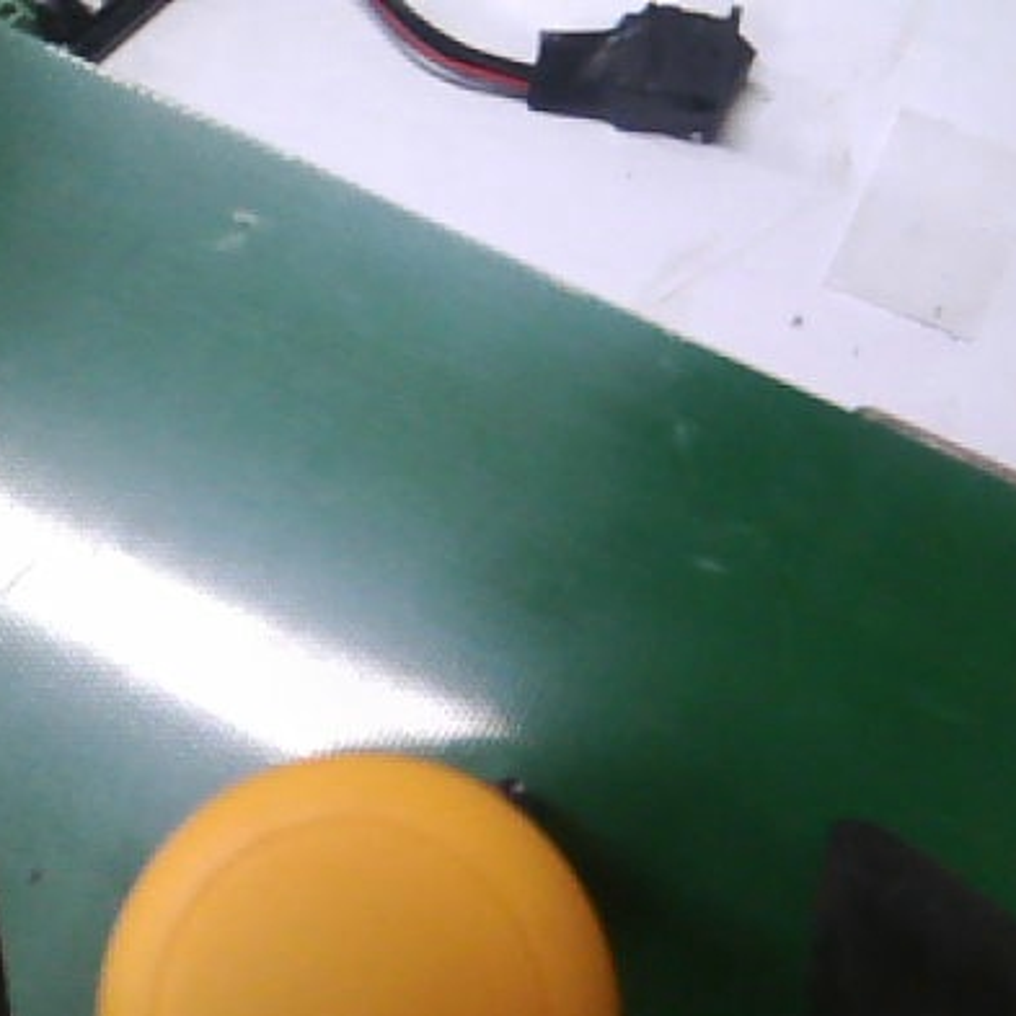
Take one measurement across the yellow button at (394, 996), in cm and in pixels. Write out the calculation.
Physical size ~ 4.8 cm
Edges: (99, 996), (619, 996)
Apparent size = 619 - 99 = 520 px
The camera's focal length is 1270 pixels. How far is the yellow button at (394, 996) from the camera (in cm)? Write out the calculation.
Distance from the camera = focal length * physical size / apparent size = 1270 * 4.8 / 520 = 11.7 cm
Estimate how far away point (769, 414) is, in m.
0.172
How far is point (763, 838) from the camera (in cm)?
16.3
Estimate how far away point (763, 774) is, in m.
0.165
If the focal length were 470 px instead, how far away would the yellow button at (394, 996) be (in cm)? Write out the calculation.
Distance from the camera = focal length * physical size / apparent size = 470 * 4.8 / 520 = 4.3 cm
